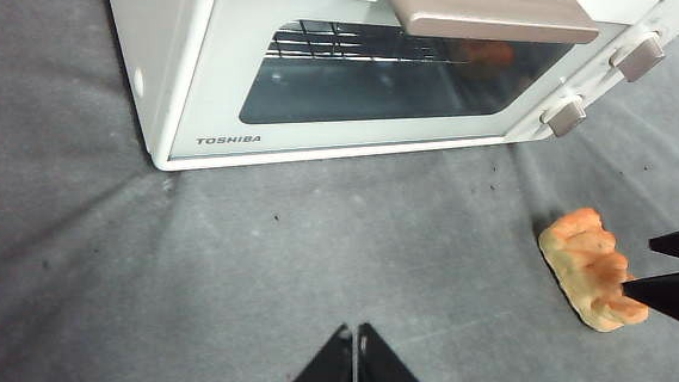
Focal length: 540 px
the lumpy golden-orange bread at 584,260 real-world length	98 mm
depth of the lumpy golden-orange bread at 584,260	449 mm
